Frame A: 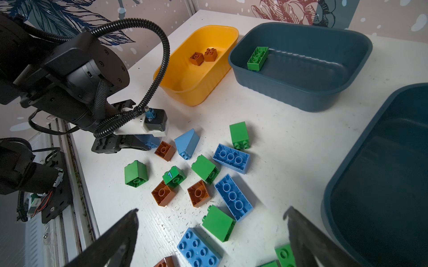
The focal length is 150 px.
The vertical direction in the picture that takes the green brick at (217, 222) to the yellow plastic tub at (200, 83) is up.
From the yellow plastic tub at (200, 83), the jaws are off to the right as seen in the photo.
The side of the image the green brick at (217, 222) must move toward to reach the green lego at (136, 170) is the left.
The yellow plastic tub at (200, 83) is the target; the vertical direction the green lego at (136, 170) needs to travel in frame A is up.
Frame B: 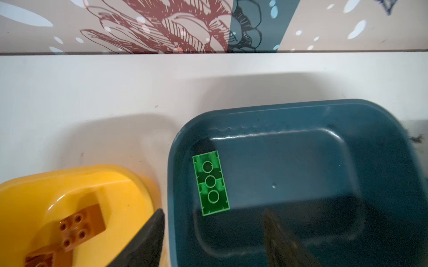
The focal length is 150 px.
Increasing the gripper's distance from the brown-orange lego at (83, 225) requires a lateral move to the right.
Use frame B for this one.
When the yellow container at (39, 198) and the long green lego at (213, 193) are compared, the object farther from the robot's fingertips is the yellow container.
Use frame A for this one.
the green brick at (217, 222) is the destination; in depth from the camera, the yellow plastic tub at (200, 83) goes closer
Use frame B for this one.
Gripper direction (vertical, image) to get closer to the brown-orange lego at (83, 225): down.
